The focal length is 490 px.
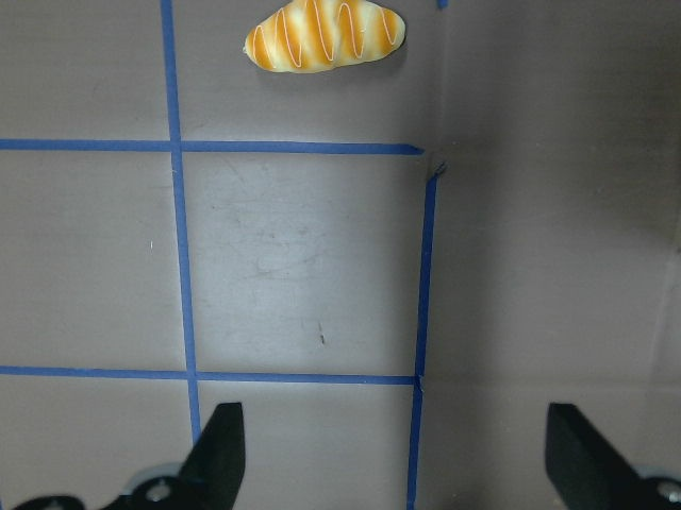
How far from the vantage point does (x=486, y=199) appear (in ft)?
1.546

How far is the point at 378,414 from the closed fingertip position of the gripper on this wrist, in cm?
39.3

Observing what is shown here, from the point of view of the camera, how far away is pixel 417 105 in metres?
0.450

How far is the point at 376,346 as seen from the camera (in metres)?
0.514

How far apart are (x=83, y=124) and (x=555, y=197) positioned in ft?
1.474

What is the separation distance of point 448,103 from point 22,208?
420mm

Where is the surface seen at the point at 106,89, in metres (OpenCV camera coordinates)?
(-0.216, -0.153, 0.451)

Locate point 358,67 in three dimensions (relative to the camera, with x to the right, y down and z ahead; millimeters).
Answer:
(13, -170, 442)

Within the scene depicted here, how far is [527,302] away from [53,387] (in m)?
0.508

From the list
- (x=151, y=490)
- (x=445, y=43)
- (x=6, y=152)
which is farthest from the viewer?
(x=6, y=152)

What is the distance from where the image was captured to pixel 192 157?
1.529ft

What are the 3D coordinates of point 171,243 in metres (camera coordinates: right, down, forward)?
(-0.170, -0.013, 0.488)

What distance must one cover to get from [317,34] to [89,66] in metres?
0.213

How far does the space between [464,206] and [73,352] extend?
1.411 ft

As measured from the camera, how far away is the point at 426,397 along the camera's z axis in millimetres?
529

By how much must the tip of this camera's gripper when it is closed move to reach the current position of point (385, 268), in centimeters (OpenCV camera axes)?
(3.0, -4.6, 33.1)

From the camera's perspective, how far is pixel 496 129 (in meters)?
0.454

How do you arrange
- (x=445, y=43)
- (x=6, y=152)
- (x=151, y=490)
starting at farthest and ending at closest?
(x=6, y=152) → (x=445, y=43) → (x=151, y=490)

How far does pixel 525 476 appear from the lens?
1.820ft

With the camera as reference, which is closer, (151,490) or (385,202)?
(151,490)

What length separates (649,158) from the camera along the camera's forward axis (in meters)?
0.458

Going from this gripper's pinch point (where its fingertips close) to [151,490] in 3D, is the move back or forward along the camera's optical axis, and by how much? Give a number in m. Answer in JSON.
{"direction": "back", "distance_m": 0.060}

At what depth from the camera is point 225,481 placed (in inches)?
4.96

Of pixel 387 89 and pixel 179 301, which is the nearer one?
pixel 387 89

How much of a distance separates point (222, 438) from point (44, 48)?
460 millimetres

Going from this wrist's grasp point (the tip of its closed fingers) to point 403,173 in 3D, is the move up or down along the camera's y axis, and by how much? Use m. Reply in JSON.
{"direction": "up", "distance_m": 0.136}

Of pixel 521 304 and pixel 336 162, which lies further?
pixel 521 304
